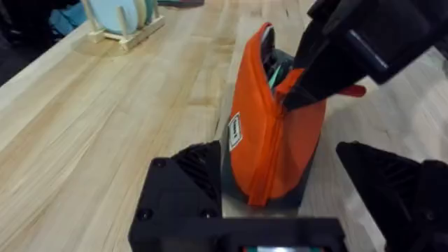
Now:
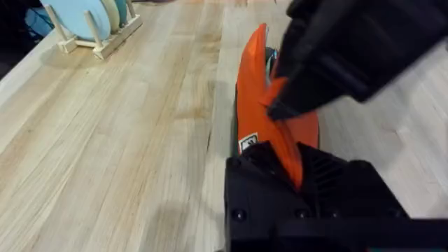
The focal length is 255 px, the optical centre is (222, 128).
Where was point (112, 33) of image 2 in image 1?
[138, 29]
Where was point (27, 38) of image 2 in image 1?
[50, 36]
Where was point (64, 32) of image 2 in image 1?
[95, 24]
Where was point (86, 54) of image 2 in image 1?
[112, 46]
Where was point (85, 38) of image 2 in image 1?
[113, 31]
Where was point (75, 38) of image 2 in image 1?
[104, 30]
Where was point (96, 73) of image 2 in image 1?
[120, 62]
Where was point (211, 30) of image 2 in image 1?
[227, 35]
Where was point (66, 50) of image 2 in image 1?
[94, 40]
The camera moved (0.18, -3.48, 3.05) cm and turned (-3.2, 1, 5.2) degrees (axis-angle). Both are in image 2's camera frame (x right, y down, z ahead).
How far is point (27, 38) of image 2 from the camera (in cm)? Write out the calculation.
In image 1: (50, 36)
Lens distortion: small
With the camera's turn undone = (50, 36) rotated by (3.2, -1, -5.2) degrees = (31, 35)
Disparity in x = 31 − 27 = 4 px, too small to triangulate
Depth ≈ 171.5 cm
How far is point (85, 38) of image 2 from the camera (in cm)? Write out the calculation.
In image 1: (113, 31)
Lens distortion: small
With the camera's turn undone = (113, 31) rotated by (3.2, -1, -5.2) degrees = (96, 24)
Disparity in y = 24 − 38 = -14 px
Pixels from centre = 24 − 128 = -104 px
Depth = (focal length × move down − pixels from centre × move ahead) ÷ disparity = (255 × (-3.48) − (-104) × 3.05) ÷ (-14) = (-887.4 − (-317.2)) ÷ (-14) = -570.2 ÷ (-14) = 40.7 cm
